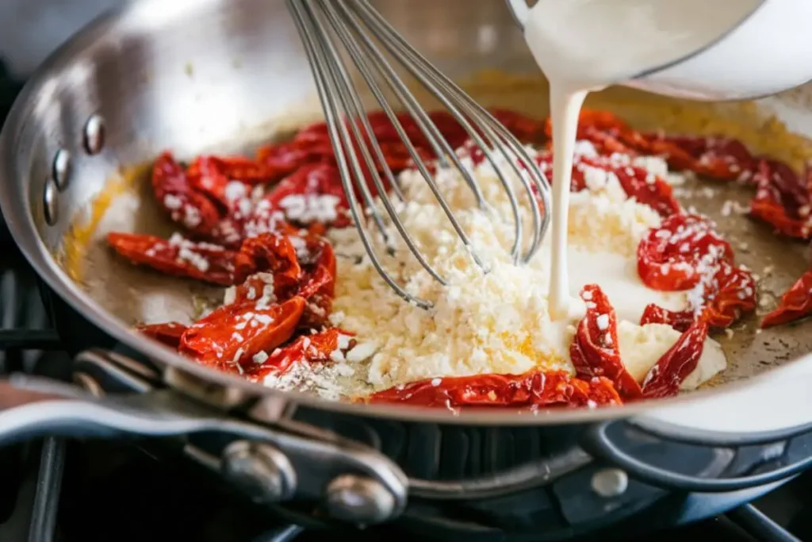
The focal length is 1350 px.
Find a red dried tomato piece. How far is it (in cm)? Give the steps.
Location: (504, 390)
Edge pixels: (363, 400), (614, 390)
Size in the image = √((614 - 363)² + (400 - 390)²) = 251 px
Actual size ≈ 7.2 cm
Depth = focal length · actual size / size in the image = 1350 · 7.2 / 251 = 38.7 cm
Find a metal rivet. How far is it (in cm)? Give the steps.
Location: (259, 471)
Edge pixels: (224, 451), (295, 491)
Size in the image = √((295 - 224)² + (491 - 451)²) = 81 px
Actual size ≈ 2.0 cm
Depth = focal length · actual size / size in the image = 1350 · 2.0 / 81 = 33.3 cm
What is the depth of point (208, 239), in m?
0.50
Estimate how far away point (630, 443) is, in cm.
32.9
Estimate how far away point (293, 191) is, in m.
0.51
